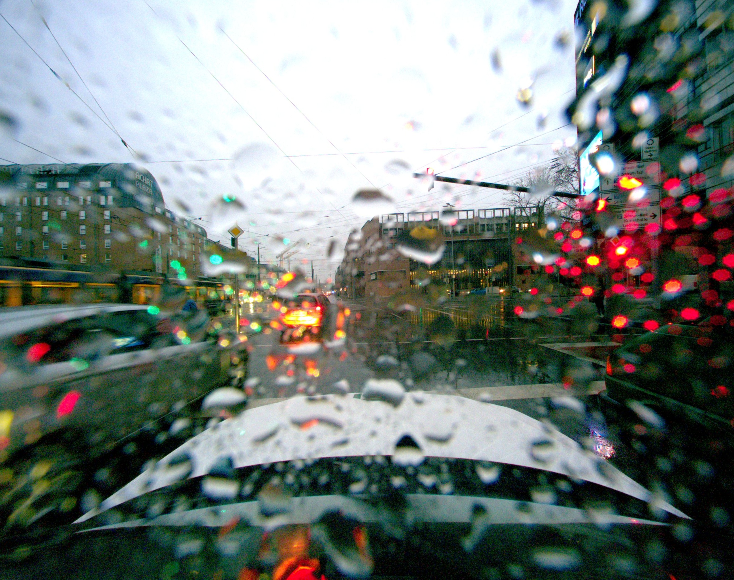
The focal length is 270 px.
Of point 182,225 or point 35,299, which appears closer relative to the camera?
point 35,299

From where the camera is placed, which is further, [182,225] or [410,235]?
[410,235]

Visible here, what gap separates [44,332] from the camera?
85.5 inches

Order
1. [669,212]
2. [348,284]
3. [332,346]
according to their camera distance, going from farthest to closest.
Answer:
[348,284] > [669,212] > [332,346]

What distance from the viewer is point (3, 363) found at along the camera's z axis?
1700mm

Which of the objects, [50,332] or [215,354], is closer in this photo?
[50,332]

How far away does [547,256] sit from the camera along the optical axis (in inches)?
535

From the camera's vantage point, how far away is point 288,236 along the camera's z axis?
11264 millimetres

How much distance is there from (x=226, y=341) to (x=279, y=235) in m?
7.76

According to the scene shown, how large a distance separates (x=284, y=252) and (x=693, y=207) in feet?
53.7

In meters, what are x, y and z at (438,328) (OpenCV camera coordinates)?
(10.26, 6.10, 42.21)

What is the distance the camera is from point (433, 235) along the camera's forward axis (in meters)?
67.1

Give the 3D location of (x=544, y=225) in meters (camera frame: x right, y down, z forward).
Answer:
(8.52, -3.09, 13.60)

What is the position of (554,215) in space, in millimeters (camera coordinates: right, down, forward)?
(8817, -3483, 13293)

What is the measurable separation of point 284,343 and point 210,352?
230 inches

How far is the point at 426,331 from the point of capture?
32.5 feet

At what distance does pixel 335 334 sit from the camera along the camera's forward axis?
31.3 feet

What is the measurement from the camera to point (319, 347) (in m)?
9.44

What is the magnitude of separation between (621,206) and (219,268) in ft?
55.5

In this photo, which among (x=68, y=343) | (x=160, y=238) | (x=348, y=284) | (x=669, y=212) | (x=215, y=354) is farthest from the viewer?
(x=348, y=284)

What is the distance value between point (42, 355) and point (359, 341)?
643cm

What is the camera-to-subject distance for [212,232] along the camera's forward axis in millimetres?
10290

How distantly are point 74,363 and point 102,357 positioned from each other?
9.0 inches
